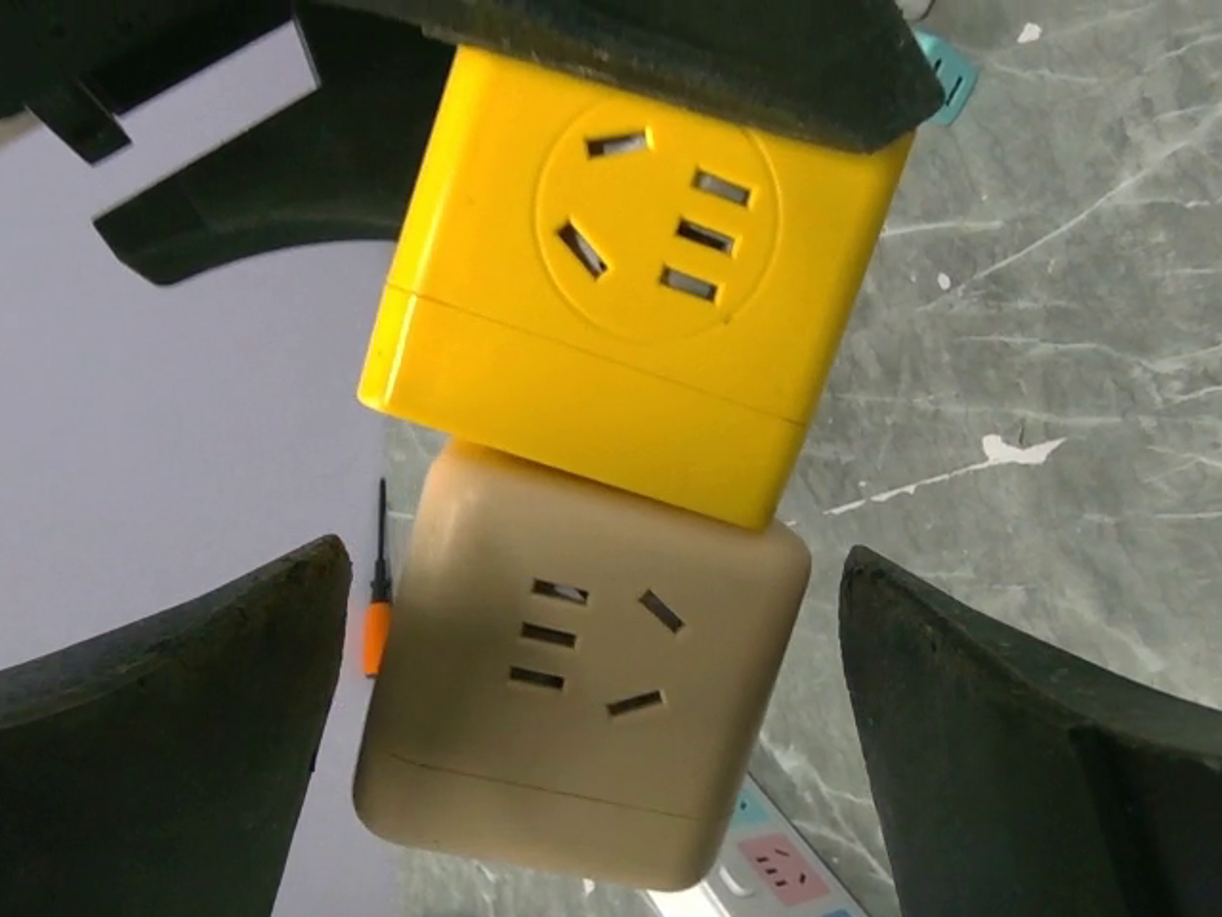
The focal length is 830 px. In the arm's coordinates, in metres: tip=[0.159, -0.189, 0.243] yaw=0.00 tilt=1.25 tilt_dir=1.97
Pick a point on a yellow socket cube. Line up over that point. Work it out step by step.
Yellow socket cube: at (638, 239)
Going straight down, the gripper lands at: (1111, 589)
Error right in the picture ≈ 0.045 m (as if seen from straight overhead; perspective puts the point's pixel left of the landing spot)
Error up in the picture ≈ 0.037 m
Picture right, in the arm's axes = (cos(yaw), sin(yaw)) = (cos(0.00), sin(0.00)) = (1.000, 0.000)
Picture up, in the arm's axes = (-sin(yaw), cos(yaw)) = (0.000, 1.000)
Move = error right × picture right + error up × picture up = 0.045 × (1.000, 0.000) + 0.037 × (0.000, 1.000) = (0.045, 0.037) m
New position = tip + move = (0.159, -0.189) + (0.045, 0.037) = (0.204, -0.152) m
Length of the move = √(0.045² + 0.037²) = 0.058 m
Lined up before the move (within 0.02 m)? 0.058 ≥ 0.02, so no
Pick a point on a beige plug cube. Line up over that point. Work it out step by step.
Beige plug cube: at (598, 610)
Going straight down, the gripper lands at: (1111, 589)
Error right in the picture ≈ 0.029 m (as if seen from straight overhead; perspective puts the point's pixel left of the landing spot)
Error up in the picture ≈ -0.009 m
Picture right, in the arm's axes = (cos(yaw), sin(yaw)) = (cos(0.00), sin(0.00)) = (1.000, 0.000)
Picture up, in the arm's axes = (-sin(yaw), cos(yaw)) = (0.000, 1.000)
Move = error right × picture right + error up × picture up = 0.029 × (1.000, 0.000) + (-0.009) × (0.000, 1.000) = (0.029, -0.009) m
New position = tip + move = (0.159, -0.189) + (0.029, -0.009) = (0.188, -0.198) m
Length of the move = √(0.029² + (-0.009)²) = 0.030 m
Lined up before the move (within 0.02 m)? 0.030 ≥ 0.02, so no
